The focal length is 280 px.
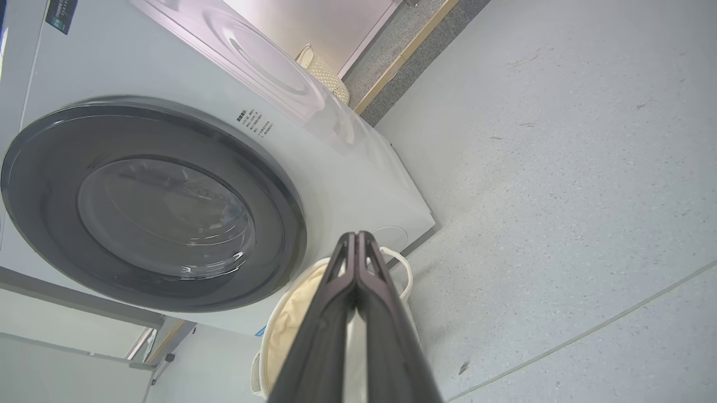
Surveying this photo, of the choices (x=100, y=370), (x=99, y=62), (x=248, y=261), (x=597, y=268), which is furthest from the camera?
(x=100, y=370)

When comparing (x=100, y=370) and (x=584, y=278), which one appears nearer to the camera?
(x=584, y=278)

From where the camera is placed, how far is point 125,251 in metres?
0.549

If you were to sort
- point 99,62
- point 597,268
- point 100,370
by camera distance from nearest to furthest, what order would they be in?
1. point 99,62
2. point 597,268
3. point 100,370

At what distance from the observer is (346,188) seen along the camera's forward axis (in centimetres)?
52.6

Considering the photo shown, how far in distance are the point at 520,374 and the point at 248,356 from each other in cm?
102.7

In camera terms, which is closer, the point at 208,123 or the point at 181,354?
the point at 208,123

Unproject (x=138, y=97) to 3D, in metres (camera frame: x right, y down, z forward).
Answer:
(-0.299, -0.141, 0.369)

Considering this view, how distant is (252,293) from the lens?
23.99 inches

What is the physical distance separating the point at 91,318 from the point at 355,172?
94.66 inches

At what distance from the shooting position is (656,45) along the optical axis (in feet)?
1.530

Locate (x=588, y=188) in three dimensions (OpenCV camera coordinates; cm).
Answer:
(39.1, -2.1, 45.6)

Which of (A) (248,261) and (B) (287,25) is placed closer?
(A) (248,261)

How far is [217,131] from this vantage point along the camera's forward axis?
383 millimetres

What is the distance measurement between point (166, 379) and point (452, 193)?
2.107 m

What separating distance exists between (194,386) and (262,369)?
45.36 inches

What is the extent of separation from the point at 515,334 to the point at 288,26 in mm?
1316

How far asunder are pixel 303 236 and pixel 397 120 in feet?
2.264

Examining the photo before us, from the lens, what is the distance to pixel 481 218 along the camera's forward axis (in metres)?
0.586

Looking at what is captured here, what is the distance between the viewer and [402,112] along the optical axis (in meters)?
1.046

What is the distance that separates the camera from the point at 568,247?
1.436 feet

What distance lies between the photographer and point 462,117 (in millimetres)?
783

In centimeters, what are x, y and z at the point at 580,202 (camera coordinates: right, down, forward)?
(37.6, 0.3, 45.6)
